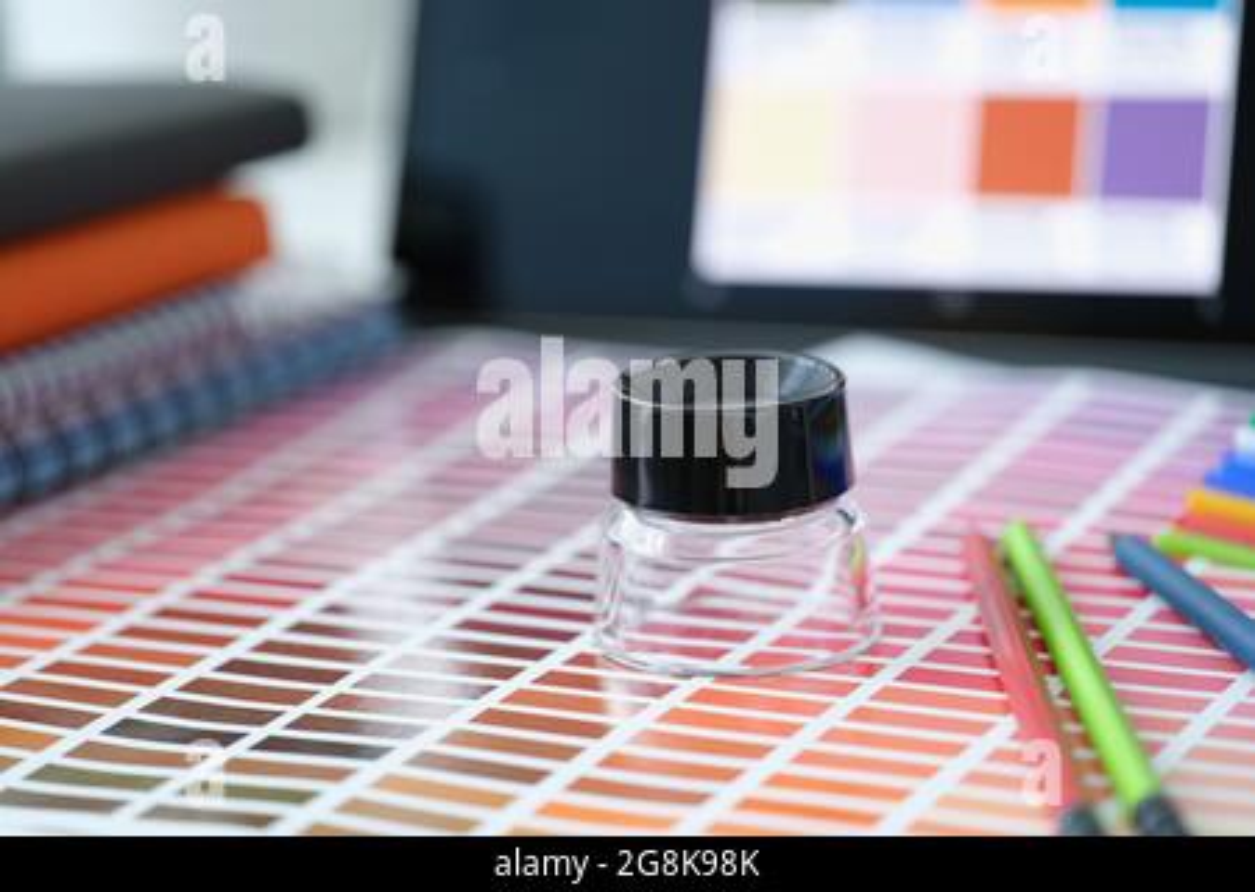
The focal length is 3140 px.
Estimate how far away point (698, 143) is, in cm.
74.5
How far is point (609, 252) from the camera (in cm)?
75.7
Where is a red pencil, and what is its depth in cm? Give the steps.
Location: (1027, 684)
Edge pixels: (969, 533), (1086, 834)
Apparent size = √((1086 - 969)² + (834 - 533)²) = 323 px
Actual size ≈ 5.5 cm
Distance from the camera = focal length · actual size / apparent size = 3140 · 5.5 / 323 = 53.5 cm
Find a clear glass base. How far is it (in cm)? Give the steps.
Location: (734, 592)
Edge pixels: (601, 595), (871, 592)
Apparent size = √((871 - 601)² + (595 - 592)²) = 270 px
Actual size ≈ 5.0 cm
Distance from the camera = focal length · actual size / apparent size = 3140 · 5.0 / 270 = 58.1 cm
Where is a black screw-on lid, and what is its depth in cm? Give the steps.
Location: (732, 436)
Edge pixels: (614, 439), (849, 433)
Apparent size = √((849 - 614)² + (439 - 433)²) = 235 px
Actual size ≈ 4.1 cm
Distance from the camera = focal length · actual size / apparent size = 3140 · 4.1 / 235 = 54.8 cm
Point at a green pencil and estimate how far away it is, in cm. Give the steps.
Location: (1089, 687)
Edge pixels: (1010, 525), (1164, 834)
Apparent size = √((1164 - 1010)² + (834 - 525)²) = 345 px
Actual size ≈ 5.7 cm
Distance from the camera = focal length · actual size / apparent size = 3140 · 5.7 / 345 = 51.9 cm
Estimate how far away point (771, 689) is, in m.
0.544
